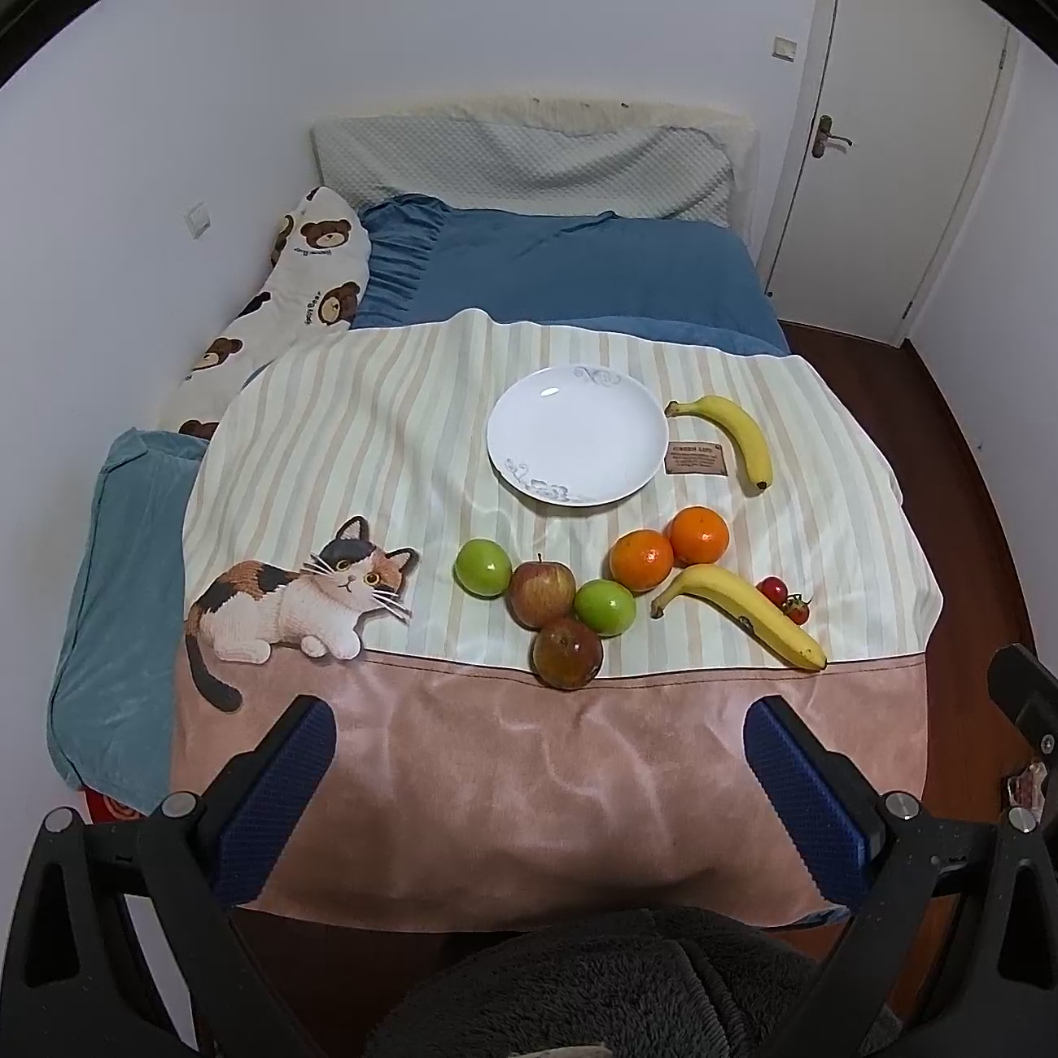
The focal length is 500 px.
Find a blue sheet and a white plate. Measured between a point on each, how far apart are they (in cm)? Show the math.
Blue sheet: at (575, 268), depth ≈ 118.6 cm
White plate: at (575, 435), depth ≈ 48.3 cm
Gap across the image ≈ 65.0 cm
Depth gap = 118.6 - 48.3 = 70.3 cm
Straight-line distance = sqrt(gap across the image^2 + depth gap^2) = sqrt(65.0^2 + 70.3^2) = 95.7 cm
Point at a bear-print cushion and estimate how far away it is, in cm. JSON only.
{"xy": [290, 286], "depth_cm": 94.2}
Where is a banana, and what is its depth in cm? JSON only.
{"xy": [734, 435], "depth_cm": 47.0}
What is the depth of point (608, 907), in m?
0.290
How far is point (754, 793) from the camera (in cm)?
32.7
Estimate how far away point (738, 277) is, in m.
1.179
